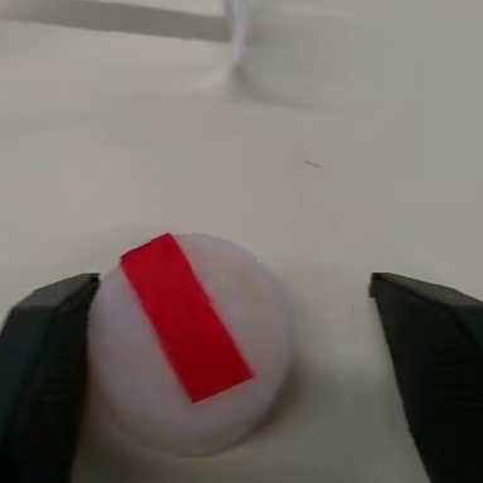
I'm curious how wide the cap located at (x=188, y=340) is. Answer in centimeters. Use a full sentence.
A gripper closing on the cap located at (x=188, y=340) needs an opening of about 3.5 cm.
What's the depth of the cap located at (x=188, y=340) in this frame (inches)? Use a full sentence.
The range from the camera to the cap located at (x=188, y=340) is 3.3 in.
